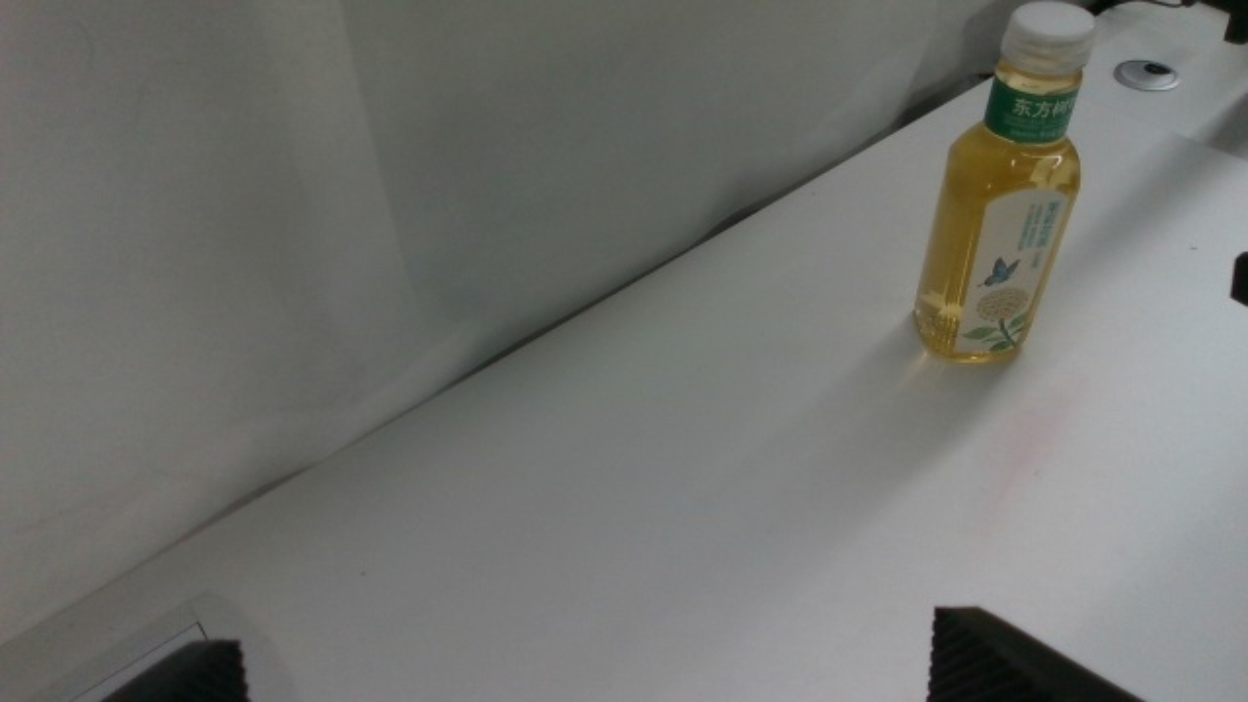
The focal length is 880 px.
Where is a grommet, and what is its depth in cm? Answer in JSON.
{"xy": [1145, 73], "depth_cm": 71.4}
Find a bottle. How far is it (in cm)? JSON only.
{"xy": [1001, 215], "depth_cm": 45.1}
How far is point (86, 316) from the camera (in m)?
0.363
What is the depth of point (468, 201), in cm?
46.0
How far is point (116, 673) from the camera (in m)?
0.439
